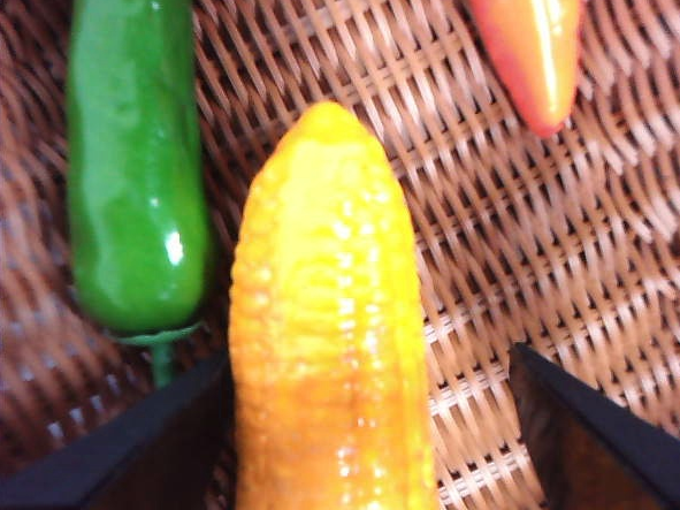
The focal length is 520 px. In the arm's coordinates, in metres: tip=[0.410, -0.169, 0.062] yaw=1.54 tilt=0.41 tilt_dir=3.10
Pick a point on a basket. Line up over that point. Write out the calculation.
Basket: pixel (516, 245)
Where the gripper would land: (378, 360)
Offset right in the image ≈ 0.039 m
Offset up in the image ≈ 0.027 m
Image right, in the arm's axes = (cos(yaw), sin(yaw)) = (cos(1.54), sin(1.54)) = (0.031, 1.000)
Image up, in the arm's axes = (-sin(yaw), cos(yaw)) = (-1.000, 0.031)
Move = offset right × image right + offset up × image up = 0.039 × (0.031, 1.000) + 0.027 × (-1.000, 0.031) = (-0.026, 0.040) m
New position = tip + move = (0.410, -0.169) + (-0.026, 0.040) = (0.384, -0.129) m
Distance to move = √((-0.026)² + 0.040²) = 0.048 m
Lined up before the move (within 0.02 m)? 0.048 ≥ 0.02, so no
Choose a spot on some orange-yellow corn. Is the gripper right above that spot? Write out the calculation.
Orange-yellow corn: pixel (331, 337)
Where the gripper would land: (378, 360)
Offset right in the image ≈ -0.008 m
Offset up in the image ≈ 0.010 m
Image right, in the arm's axes = (cos(yaw), sin(yaw)) = (cos(1.54), sin(1.54)) = (0.031, 1.000)
Image up, in the arm's axes = (-sin(yaw), cos(yaw)) = (-1.000, 0.031)
Move = offset right × image right + offset up × image up = -0.008 × (0.031, 1.000) + 0.010 × (-1.000, 0.031) = (-0.010, -0.008) m
New position = tip + move = (0.410, -0.169) + (-0.010, -0.008) = (0.400, -0.177) m
Distance to move = √((-0.010)² + (-0.008)²) = 0.013 m
Lined up (within 0.02 m)? 0.013 < 0.02, so yes
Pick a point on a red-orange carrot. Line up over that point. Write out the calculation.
Red-orange carrot: pixel (529, 27)
Where the gripper would land: (378, 360)
Offset right in the image ≈ 0.037 m
Offset up in the image ≈ 0.078 m
Image right, in the arm's axes = (cos(yaw), sin(yaw)) = (cos(1.54), sin(1.54)) = (0.031, 1.000)
Image up, in the arm's axes = (-sin(yaw), cos(yaw)) = (-1.000, 0.031)
Move = offset right × image right + offset up × image up = 0.037 × (0.031, 1.000) + 0.078 × (-1.000, 0.031) = (-0.077, 0.039) m
New position = tip + move = (0.410, -0.169) + (-0.077, 0.039) = (0.333, -0.130) m
Distance to move = √((-0.077)² + 0.039²) = 0.086 m
Lined up before the move (within 0.02 m)? 0.086 ≥ 0.02, so no
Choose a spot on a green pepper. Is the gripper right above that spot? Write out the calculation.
Green pepper: pixel (130, 153)
Where the gripper would land: (378, 360)
Offset right in the image ≈ -0.053 m
Offset up in the image ≈ 0.046 m
Image right, in the arm's axes = (cos(yaw), sin(yaw)) = (cos(1.54), sin(1.54)) = (0.031, 1.000)
Image up, in the arm's axes = (-sin(yaw), cos(yaw)) = (-1.000, 0.031)
Move = offset right × image right + offset up × image up = -0.053 × (0.031, 1.000) + 0.046 × (-1.000, 0.031) = (-0.048, -0.052) m
New position = tip + move = (0.410, -0.169) + (-0.048, -0.052) = (0.362, -0.221) m
Distance to move = √((-0.048)² + (-0.052)²) = 0.071 m
Lined up (within 0.02 m)? 0.071 ≥ 0.02, so no
